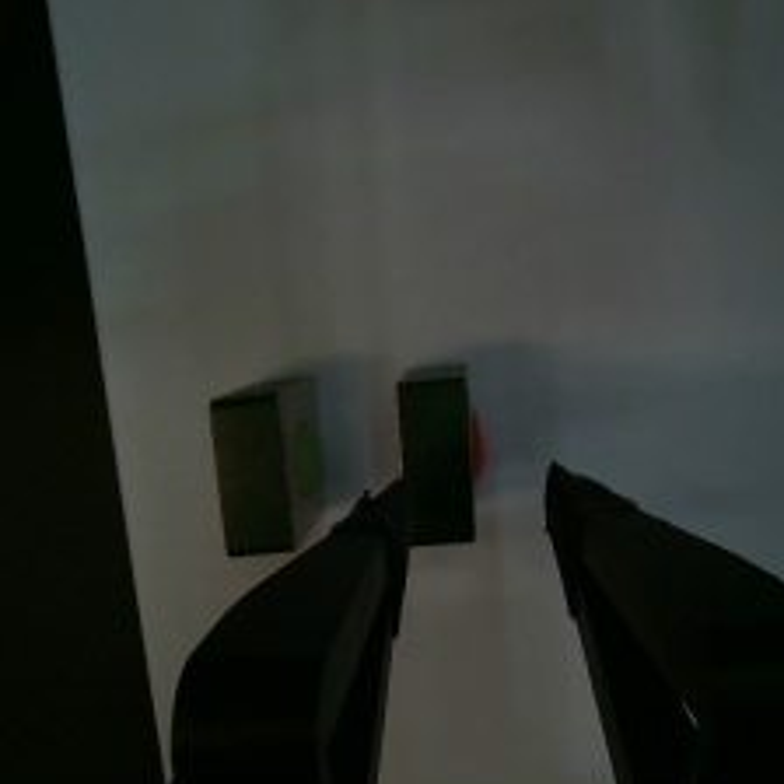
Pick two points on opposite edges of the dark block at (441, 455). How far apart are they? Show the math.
Physical span ≈ 1.9 cm
Edge pixels: (405, 458), (472, 454)
Apparent span = √((472 - 405)² + (458 - 454)²) = 67 px
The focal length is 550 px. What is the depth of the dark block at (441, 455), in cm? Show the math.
Distance from the camera = focal length · physical span / apparent span = 550 · 1.9 / 67 = 15.6 cm
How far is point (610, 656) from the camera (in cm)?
11.4
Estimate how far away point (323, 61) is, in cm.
17.9
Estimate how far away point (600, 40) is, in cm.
17.4
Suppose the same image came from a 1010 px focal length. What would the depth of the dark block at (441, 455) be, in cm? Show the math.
Distance from the camera = focal length · physical span / apparent span = 1010 · 1.9 / 67 = 28.6 cm
